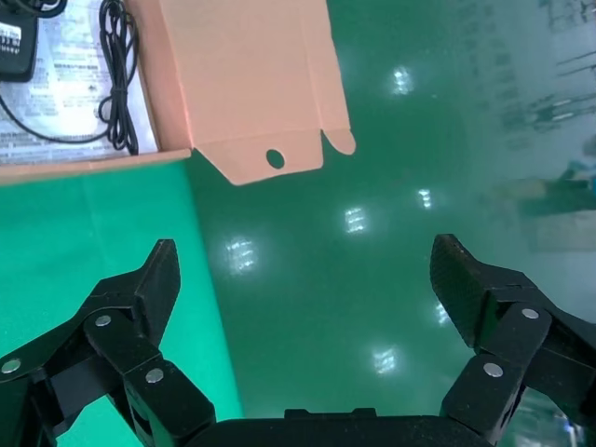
Next: the spot at pixel (44, 111) or the spot at pixel (162, 408), which is closer to the camera? -> the spot at pixel (162, 408)
Next: the spot at pixel (380, 282) or the spot at pixel (259, 153), which is closer to the camera? -> the spot at pixel (259, 153)
Next: the spot at pixel (284, 125) or the spot at pixel (323, 345), which is closer to the camera? -> the spot at pixel (284, 125)
Distance of the spot at pixel (130, 358) from the lens in centimeters? -> 8.5 cm
How distant is the spot at pixel (323, 345) from the spot at pixel (162, 408) in centimeters? -> 50.8 cm
